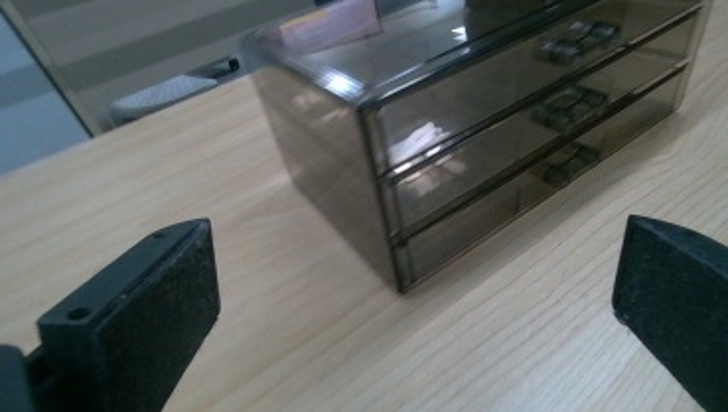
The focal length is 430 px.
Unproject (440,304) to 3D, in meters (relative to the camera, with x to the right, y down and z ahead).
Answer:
(0.040, 0.052, 0.224)

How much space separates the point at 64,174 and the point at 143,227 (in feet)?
0.690

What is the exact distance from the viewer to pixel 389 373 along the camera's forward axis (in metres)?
0.211

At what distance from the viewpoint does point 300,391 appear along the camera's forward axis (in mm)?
229

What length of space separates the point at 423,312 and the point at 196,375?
0.510ft

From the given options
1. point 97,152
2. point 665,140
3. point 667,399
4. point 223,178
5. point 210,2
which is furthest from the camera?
point 210,2

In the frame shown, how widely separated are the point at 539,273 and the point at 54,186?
570 mm

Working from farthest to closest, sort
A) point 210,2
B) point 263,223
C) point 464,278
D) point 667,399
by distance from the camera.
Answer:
point 210,2
point 263,223
point 464,278
point 667,399

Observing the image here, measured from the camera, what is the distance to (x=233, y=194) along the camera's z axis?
0.422 m

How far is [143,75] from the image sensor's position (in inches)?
35.93

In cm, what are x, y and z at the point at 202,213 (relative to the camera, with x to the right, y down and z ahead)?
(-15.8, 0.8, 42.1)

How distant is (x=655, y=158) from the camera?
0.240 metres

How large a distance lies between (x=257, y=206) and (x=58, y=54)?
28.81 inches

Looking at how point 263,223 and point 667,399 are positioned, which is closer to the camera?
point 667,399

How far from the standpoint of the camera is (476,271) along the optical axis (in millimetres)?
228

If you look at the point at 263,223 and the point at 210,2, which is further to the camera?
the point at 210,2

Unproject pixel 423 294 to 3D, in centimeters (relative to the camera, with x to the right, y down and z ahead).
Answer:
(3.2, 4.9, 23.4)

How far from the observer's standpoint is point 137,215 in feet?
1.479

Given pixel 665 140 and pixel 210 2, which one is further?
pixel 210 2

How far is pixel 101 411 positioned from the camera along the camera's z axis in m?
0.059

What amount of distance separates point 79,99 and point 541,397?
1.006 metres

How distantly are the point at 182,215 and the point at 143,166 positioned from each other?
0.157m

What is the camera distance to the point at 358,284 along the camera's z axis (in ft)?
0.858
